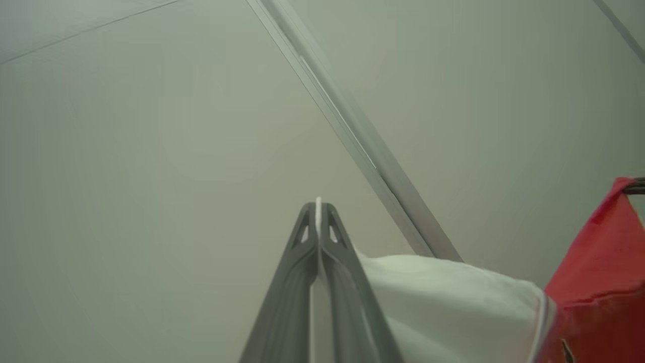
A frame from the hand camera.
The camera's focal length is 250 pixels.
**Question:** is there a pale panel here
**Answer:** yes

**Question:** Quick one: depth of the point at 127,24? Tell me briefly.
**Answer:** Roughly 14.5 inches from the viewpoint.

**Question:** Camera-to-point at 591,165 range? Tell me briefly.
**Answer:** Depth: 22.4 inches.

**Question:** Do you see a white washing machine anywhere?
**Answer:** no

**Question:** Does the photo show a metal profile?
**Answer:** yes

